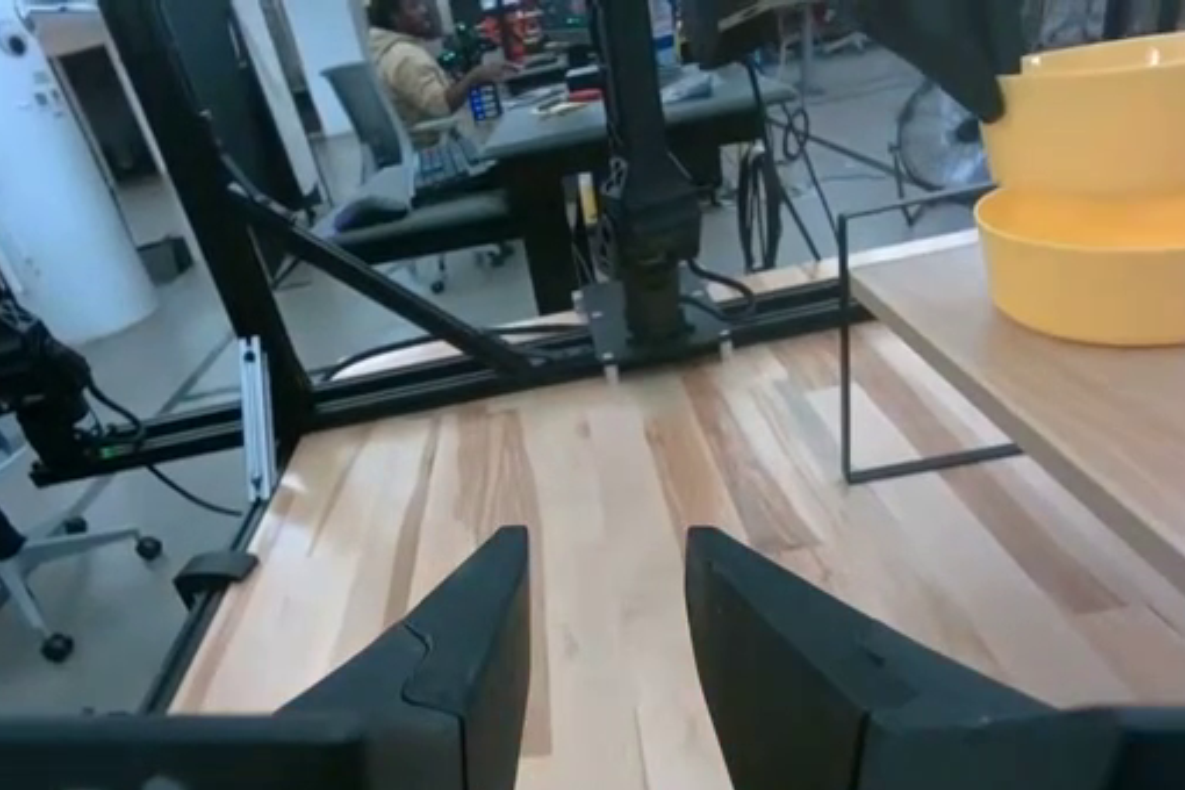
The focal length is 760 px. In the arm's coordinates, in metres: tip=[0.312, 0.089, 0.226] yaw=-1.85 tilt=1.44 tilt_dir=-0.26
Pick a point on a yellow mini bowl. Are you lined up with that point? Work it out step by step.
Yellow mini bowl: pixel (1118, 270)
Spot straight below the gripper: below the picture
Offset right in the picture ~ 0.204 m
Offset up in the picture ~ 0.189 m
Picture right, in the arm's axes = (cos(yaw), sin(yaw)) = (cos(-1.85), sin(-1.85)) = (-0.276, -0.961)
Picture up, in the arm's axes = (-sin(yaw), cos(yaw)) = (0.961, -0.276)
Move = offset right * picture right + offset up * picture up = 0.204 * (-0.276, -0.961) + 0.189 * (0.961, -0.276) = (0.125, -0.248) m
New position = tip + move = (0.312, 0.089) + (0.125, -0.248) = (0.437, -0.159) m
Length of the move = sqrt(0.125**2 + (-0.248)**2) = 0.278 m
Lined up (within 0.02 m)? 0.278 >= 0.02, so no
